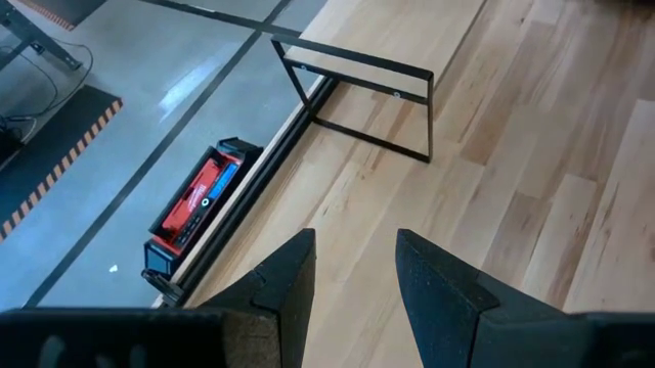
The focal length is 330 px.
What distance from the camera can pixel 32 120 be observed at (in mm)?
2296

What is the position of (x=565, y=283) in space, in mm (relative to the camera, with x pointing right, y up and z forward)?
(262, -108, 364)

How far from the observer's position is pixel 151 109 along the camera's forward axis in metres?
2.053

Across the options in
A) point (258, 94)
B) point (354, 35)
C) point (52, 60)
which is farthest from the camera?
point (52, 60)

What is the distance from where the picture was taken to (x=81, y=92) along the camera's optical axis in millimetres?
2319

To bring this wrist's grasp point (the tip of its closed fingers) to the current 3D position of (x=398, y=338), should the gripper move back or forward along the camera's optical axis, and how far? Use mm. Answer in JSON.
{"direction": "forward", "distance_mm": 270}

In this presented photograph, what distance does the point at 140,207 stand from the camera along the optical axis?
170.8cm

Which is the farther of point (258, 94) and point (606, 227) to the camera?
point (258, 94)

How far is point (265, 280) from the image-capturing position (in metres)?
0.070

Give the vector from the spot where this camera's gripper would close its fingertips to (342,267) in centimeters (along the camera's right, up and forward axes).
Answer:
(0.6, -8.6, 32.4)

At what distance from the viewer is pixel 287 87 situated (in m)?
1.832

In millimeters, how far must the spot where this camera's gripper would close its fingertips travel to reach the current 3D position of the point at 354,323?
325

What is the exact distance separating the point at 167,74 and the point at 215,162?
1.398m

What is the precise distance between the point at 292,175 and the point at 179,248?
706 mm

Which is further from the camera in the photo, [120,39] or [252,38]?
[120,39]

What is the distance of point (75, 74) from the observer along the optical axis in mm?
2456

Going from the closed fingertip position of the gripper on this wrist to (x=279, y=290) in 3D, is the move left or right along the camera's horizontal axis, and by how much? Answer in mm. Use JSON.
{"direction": "left", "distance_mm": 20}

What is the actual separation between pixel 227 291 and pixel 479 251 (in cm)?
39.6

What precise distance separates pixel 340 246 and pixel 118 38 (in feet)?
9.630

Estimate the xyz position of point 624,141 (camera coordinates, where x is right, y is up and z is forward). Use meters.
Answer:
(0.378, 0.058, 0.419)

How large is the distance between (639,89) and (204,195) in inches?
43.05

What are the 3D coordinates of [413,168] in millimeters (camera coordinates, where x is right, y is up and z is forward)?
(120, 27, 474)

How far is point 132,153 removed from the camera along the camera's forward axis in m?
1.909

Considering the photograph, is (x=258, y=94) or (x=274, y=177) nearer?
(x=274, y=177)

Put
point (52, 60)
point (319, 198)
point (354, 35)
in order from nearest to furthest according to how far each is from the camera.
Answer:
point (354, 35)
point (319, 198)
point (52, 60)

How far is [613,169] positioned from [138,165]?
203.9cm

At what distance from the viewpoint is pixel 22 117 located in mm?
2325
